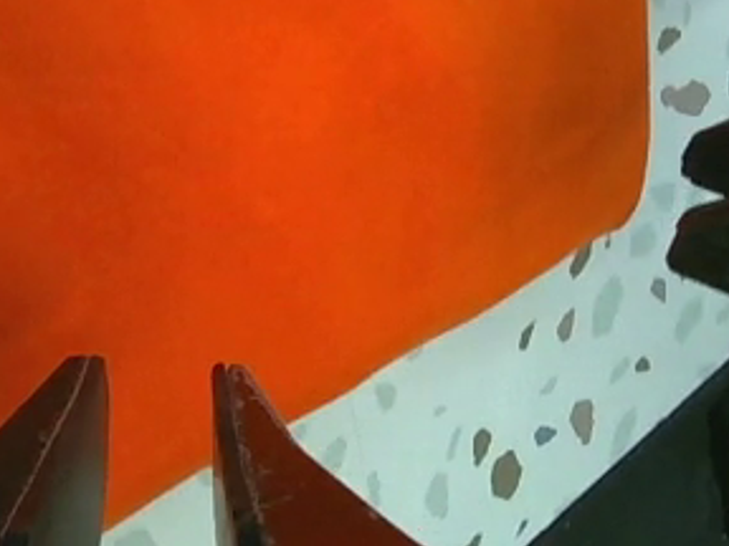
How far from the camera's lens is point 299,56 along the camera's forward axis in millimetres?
208

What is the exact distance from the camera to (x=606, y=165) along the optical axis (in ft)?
0.98

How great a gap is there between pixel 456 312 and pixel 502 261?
0.02 m

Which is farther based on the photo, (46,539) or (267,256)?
(267,256)

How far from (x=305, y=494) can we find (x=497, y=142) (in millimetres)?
178

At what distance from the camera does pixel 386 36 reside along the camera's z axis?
0.22 meters

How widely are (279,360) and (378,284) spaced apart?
32 mm

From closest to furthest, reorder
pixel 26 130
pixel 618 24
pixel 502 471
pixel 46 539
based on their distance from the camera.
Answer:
1. pixel 46 539
2. pixel 26 130
3. pixel 618 24
4. pixel 502 471

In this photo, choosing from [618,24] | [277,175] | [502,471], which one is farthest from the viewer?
[502,471]

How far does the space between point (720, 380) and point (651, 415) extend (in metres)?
0.05

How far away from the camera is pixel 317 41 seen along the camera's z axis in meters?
0.21

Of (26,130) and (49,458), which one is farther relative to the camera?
(26,130)

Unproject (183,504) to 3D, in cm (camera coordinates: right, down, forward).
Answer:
(-4.4, 5.5, 23.6)

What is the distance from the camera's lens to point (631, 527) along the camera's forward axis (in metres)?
0.40

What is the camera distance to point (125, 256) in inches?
7.49

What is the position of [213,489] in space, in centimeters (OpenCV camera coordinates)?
(-1.4, 2.1, 9.4)

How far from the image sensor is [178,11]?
0.604 feet

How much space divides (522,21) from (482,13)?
1.6 cm

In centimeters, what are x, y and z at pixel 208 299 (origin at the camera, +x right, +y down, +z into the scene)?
(-3.3, 0.6, 20.8)

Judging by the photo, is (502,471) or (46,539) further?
(502,471)

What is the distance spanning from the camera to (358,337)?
9.52 inches

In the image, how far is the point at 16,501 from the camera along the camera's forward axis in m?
0.09
